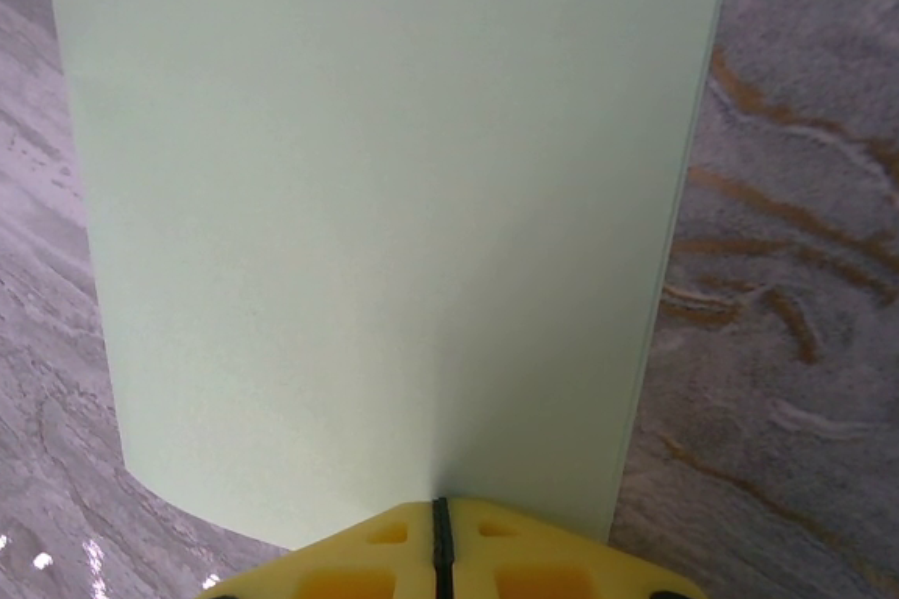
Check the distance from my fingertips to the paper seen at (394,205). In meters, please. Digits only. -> 0.050
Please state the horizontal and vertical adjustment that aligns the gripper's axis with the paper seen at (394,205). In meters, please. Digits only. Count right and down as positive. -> (-0.007, -0.049)
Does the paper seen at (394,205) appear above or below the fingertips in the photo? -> above
